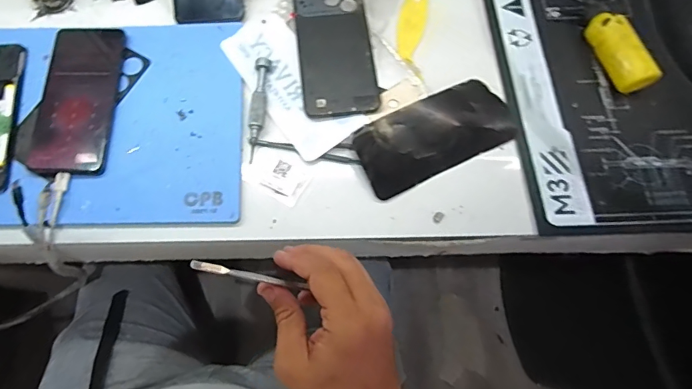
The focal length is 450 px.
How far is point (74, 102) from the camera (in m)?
0.455
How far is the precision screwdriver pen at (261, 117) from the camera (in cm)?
45.0
